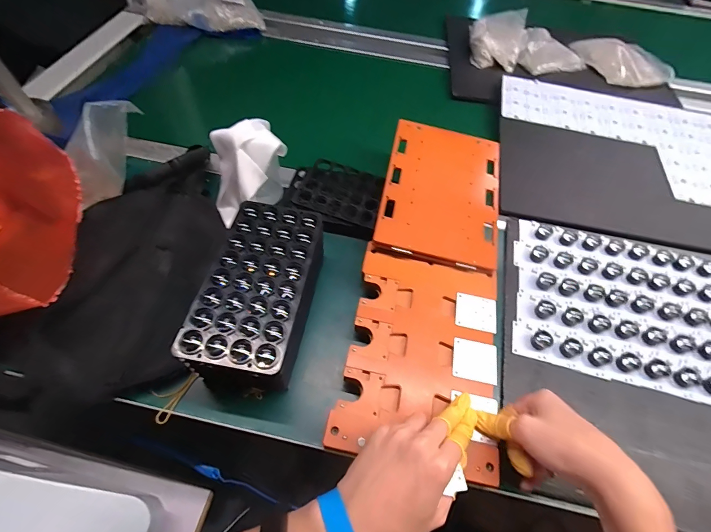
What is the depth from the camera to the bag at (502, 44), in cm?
79.8
